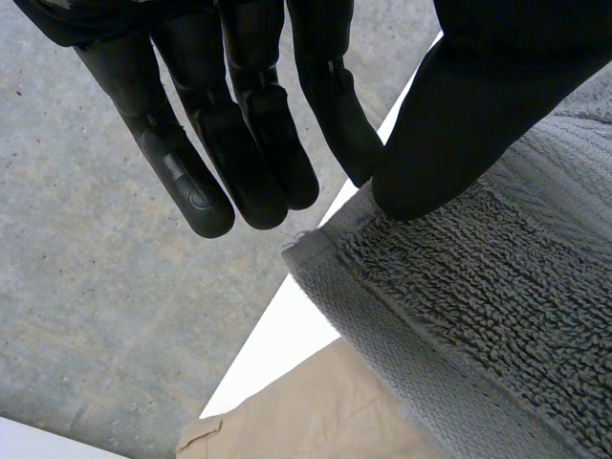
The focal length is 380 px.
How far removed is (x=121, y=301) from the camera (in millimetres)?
463

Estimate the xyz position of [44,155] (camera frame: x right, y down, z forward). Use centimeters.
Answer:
(-29.4, -8.7, 41.7)

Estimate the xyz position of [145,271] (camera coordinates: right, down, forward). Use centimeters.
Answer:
(-20.1, 4.8, 46.8)

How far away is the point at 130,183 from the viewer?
1.474ft

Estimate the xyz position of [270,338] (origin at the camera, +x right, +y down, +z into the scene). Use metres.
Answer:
(-0.047, 0.136, 0.481)

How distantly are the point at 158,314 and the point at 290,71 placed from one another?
362 mm

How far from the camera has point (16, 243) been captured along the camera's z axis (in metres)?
0.418

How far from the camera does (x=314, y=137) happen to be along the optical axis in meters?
0.520

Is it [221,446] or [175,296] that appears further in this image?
[175,296]

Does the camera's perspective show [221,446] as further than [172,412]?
No

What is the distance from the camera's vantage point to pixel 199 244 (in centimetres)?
48.6

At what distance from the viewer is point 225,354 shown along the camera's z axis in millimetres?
515

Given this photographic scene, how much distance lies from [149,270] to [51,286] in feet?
0.356

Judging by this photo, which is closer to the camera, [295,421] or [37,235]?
[295,421]

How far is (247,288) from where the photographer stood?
0.515 m

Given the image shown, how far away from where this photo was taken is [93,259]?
0.446 metres

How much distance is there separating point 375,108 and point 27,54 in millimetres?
426

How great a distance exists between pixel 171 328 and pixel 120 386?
95 millimetres

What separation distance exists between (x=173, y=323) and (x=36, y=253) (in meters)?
0.176

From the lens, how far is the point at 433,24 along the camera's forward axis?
56.1cm

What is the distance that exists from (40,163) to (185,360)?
293mm
